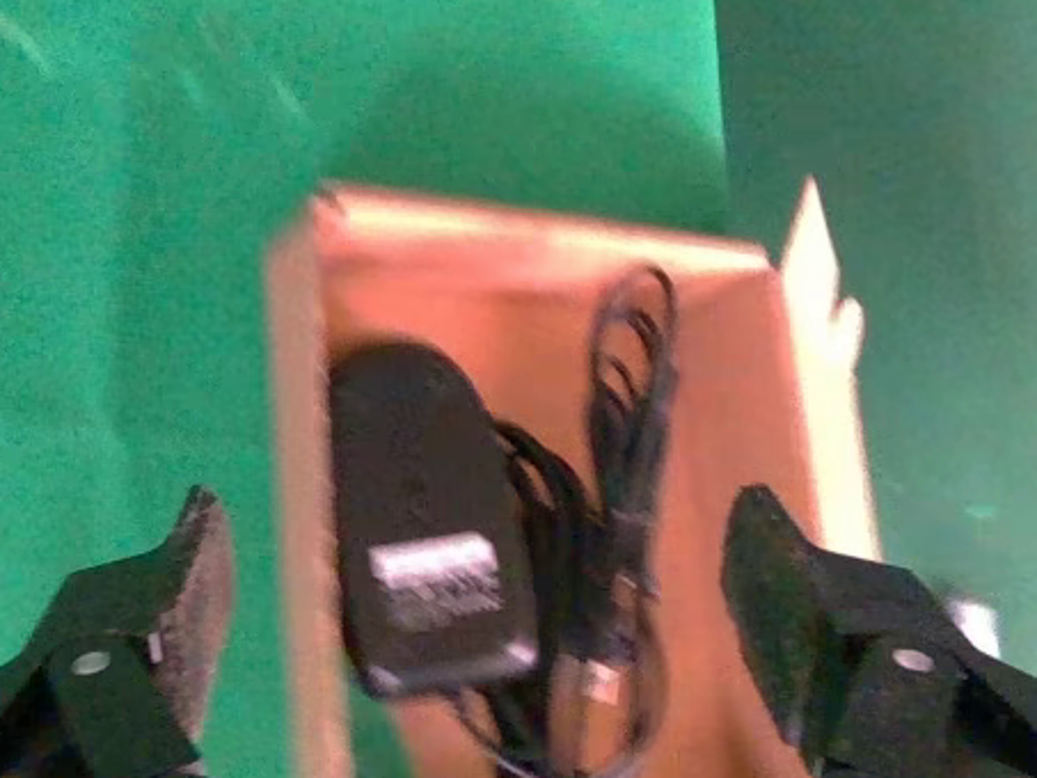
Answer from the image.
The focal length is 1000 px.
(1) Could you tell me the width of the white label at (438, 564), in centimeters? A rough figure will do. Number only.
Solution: 3
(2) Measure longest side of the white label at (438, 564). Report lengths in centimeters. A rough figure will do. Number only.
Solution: 4
